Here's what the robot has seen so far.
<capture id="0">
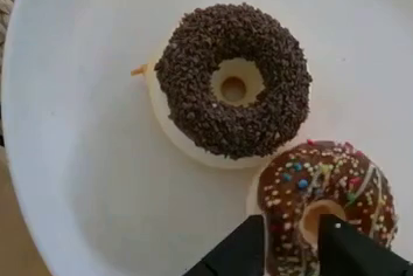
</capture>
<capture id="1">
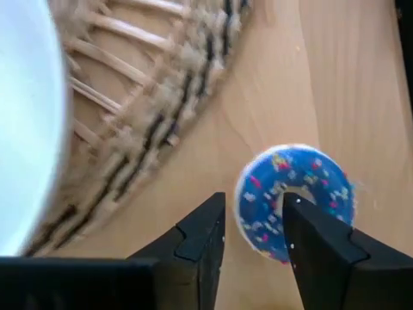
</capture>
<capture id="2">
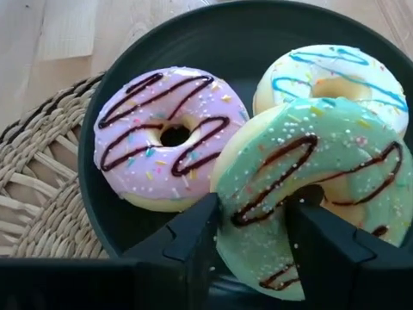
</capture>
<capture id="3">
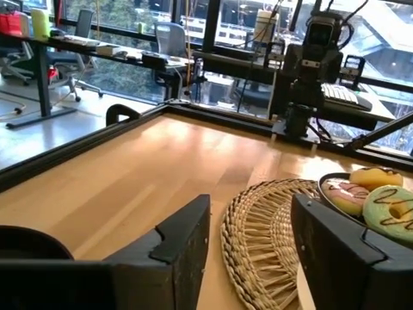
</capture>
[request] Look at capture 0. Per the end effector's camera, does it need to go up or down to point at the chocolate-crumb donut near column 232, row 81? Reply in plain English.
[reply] Head up to aim at the chocolate-crumb donut near column 232, row 81.
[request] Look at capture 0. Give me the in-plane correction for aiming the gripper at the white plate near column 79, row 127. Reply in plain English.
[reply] Move 2.3 in to the left and 1.1 in up to align with the white plate near column 79, row 127.
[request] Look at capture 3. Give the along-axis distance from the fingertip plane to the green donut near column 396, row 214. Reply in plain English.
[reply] About 9.7 in along the axis.
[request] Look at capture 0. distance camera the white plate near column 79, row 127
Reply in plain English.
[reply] Close to 4.3 in.
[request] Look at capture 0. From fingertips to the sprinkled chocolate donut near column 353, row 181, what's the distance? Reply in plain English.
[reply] Looks like 1.0 in.
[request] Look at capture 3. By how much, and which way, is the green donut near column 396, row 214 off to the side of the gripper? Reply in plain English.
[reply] My estimate is 9.0 in to the right.
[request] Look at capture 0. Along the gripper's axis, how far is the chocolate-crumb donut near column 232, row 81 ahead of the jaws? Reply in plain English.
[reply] 0.6 in forward.
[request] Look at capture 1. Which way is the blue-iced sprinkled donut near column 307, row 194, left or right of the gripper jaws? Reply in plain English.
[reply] That's right.
